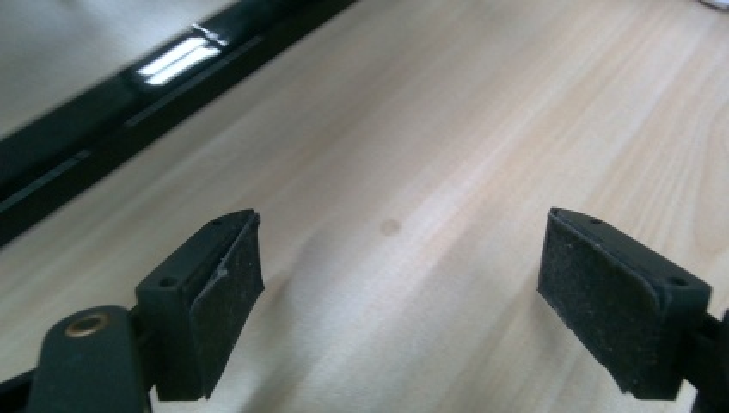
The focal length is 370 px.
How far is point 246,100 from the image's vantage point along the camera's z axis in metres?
0.154

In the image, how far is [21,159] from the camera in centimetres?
12.7

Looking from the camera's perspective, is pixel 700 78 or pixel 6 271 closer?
pixel 6 271

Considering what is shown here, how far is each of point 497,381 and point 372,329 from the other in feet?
0.123

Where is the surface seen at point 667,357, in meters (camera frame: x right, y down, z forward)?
(0.050, 0.025, 0.061)

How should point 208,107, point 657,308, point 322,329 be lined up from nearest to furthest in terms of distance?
point 657,308
point 322,329
point 208,107

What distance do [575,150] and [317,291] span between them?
109 mm

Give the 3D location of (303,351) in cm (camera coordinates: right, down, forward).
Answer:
(-1.8, 4.2, 10.7)

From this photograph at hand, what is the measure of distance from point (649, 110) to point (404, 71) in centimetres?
10.0

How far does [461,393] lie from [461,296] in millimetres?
27

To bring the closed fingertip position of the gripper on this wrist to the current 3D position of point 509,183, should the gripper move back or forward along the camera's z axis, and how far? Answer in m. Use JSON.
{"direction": "forward", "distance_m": 0.021}

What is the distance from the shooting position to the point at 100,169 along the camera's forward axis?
13.4 centimetres

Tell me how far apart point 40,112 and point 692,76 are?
272 millimetres

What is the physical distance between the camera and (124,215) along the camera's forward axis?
12.8cm

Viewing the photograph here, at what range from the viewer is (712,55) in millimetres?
165

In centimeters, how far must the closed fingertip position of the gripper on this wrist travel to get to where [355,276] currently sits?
2.0

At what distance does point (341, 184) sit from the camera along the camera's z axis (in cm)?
13.4

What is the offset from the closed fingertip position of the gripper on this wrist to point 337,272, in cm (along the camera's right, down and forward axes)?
(-1.8, 1.3, 0.5)

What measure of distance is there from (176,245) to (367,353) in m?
0.072

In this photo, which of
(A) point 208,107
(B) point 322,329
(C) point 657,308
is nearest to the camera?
(C) point 657,308

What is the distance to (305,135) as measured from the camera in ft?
0.477

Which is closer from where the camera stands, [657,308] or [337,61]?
[657,308]

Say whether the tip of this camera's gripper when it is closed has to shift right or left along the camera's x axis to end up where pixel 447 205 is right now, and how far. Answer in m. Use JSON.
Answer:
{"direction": "right", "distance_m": 0.019}

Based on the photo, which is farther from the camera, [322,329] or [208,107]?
[208,107]

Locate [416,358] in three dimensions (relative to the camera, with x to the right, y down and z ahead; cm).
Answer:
(1.5, 4.3, 10.6)

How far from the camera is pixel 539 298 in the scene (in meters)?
0.114

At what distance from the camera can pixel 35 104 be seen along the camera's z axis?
5.98 inches
